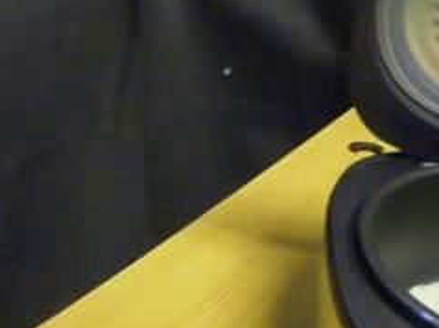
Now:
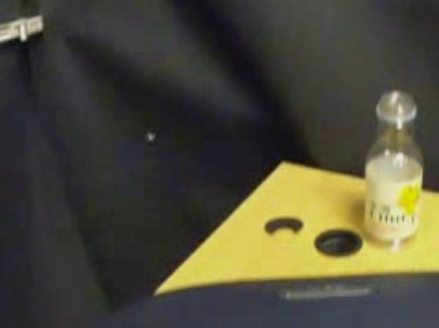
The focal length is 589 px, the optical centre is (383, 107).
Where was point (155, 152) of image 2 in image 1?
[226, 87]
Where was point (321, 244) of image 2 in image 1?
hidden
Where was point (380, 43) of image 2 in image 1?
out of view
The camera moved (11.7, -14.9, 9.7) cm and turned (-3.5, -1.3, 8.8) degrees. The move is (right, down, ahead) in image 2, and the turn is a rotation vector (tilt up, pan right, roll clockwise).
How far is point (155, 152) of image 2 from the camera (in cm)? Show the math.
Match in image 1: (226, 87)
Lens distortion: too large to triangulate
Depth ≈ 90.9 cm
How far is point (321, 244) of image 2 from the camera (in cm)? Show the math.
Match in image 1: hidden, so can't triangulate
Depth ≈ 66.9 cm
